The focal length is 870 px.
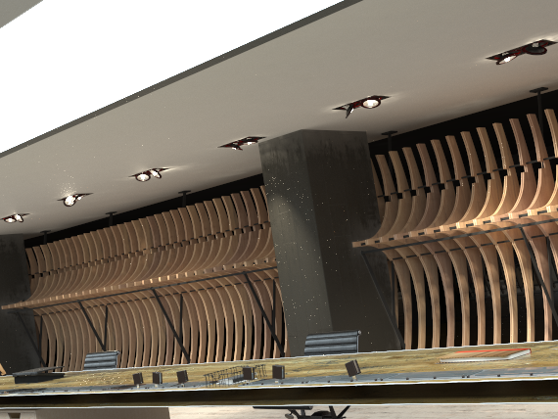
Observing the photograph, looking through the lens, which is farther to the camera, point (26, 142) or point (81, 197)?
point (81, 197)

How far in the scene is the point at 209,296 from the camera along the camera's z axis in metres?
12.0

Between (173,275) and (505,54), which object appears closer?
(505,54)

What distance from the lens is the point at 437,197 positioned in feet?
31.8

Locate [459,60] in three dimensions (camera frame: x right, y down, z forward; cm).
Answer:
(143, -119, 713)

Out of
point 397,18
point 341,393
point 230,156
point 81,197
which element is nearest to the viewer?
point 341,393

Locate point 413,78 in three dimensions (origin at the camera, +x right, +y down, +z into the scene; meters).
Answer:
(1.13, -1.11, 7.54)

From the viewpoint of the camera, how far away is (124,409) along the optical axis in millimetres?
6138

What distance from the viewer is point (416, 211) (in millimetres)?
9690

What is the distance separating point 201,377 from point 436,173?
12648 mm

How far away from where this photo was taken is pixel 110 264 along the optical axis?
44.9ft

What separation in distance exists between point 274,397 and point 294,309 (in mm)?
4996

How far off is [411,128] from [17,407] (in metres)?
6.12

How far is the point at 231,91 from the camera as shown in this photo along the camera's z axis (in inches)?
271

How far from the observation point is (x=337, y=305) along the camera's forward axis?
29.6 feet

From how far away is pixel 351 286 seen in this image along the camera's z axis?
9.27 meters

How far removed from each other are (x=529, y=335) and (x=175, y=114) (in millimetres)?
4188

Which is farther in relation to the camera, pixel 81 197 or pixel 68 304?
pixel 68 304

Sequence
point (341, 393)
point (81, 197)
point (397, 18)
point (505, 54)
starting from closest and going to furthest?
point (341, 393)
point (397, 18)
point (505, 54)
point (81, 197)

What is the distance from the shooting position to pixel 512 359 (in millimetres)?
3804

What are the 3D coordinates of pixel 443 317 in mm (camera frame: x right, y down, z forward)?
(3258, 2153, 17491)

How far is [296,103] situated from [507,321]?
30.4 feet

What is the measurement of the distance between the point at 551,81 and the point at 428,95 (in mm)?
1292
